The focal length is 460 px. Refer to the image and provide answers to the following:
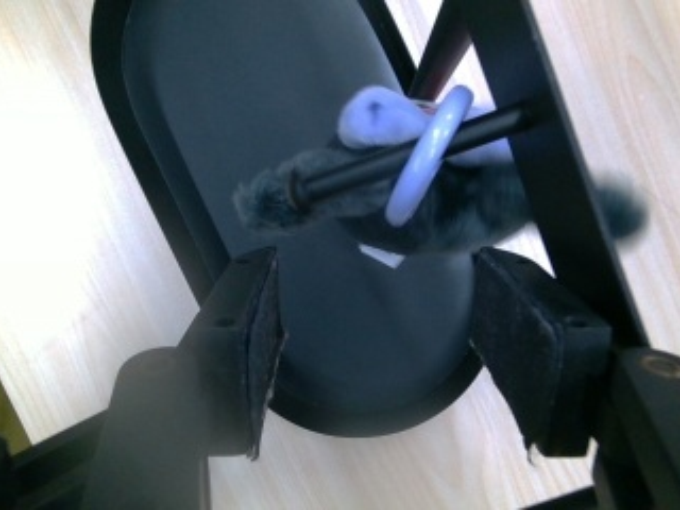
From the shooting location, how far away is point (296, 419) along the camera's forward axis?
0.842 ft

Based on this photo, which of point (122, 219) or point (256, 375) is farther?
point (122, 219)

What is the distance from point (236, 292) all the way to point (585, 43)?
0.257 m

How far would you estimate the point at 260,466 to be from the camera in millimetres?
288

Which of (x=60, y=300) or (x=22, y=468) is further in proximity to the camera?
(x=60, y=300)

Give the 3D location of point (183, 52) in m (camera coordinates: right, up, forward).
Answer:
(-0.089, 0.116, 0.261)

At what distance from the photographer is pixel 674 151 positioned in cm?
25.2

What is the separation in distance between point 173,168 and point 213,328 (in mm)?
222

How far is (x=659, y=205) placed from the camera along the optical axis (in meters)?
0.256

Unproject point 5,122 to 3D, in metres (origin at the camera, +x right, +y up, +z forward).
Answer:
(-0.201, 0.080, 0.274)

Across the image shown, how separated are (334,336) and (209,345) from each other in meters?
0.207

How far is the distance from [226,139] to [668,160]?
246mm

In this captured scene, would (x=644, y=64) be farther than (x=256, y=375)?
Yes

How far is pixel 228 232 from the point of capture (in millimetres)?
270

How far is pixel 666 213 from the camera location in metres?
0.256

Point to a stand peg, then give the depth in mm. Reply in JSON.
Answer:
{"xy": [387, 164], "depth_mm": 85}

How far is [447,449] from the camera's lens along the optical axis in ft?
0.918

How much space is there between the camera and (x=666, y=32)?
24.7cm
